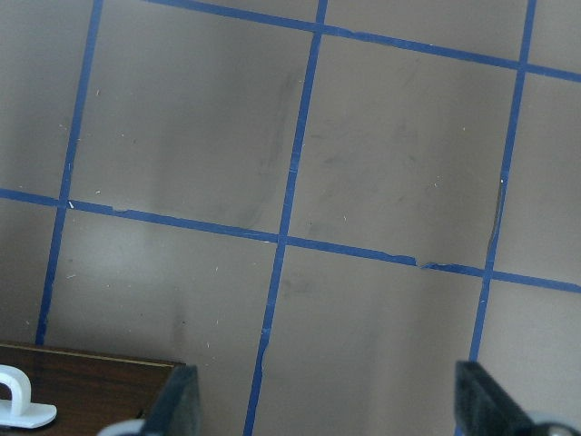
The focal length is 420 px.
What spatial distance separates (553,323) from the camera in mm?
486

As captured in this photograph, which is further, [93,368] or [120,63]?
[120,63]

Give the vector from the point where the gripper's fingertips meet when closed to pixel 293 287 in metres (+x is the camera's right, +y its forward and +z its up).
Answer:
(-0.010, 0.313, -0.019)

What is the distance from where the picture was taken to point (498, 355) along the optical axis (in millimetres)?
484

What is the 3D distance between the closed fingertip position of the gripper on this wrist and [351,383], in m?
0.347

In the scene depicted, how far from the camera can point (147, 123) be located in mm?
463

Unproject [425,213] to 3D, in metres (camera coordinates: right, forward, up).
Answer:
(0.151, 0.478, 0.007)

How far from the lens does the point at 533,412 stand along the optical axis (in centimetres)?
48.6

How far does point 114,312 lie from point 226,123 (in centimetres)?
24.3

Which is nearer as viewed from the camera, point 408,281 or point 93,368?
point 93,368

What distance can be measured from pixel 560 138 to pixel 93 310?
56.1 cm

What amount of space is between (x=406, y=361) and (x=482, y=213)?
19.1 cm

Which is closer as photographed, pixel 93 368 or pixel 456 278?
pixel 93 368

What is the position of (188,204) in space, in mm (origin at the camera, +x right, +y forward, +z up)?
(-114, 467, 16)

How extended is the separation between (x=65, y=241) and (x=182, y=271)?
131 millimetres

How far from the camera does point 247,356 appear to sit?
473 millimetres

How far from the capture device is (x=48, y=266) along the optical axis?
46.2 cm

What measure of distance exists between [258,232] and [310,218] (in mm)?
61

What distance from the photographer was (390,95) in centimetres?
47.3

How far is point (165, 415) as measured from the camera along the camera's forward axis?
4.46 inches

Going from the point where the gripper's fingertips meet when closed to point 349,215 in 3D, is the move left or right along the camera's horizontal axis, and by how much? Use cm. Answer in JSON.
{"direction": "right", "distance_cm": 5.3}

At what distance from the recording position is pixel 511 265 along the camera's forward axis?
1.584ft

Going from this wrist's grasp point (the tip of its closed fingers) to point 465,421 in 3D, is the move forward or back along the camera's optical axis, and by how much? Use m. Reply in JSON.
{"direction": "back", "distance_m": 0.024}

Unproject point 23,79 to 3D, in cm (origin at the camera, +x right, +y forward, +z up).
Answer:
(-29.3, 45.7, 15.3)

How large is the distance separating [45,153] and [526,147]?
1.762 ft
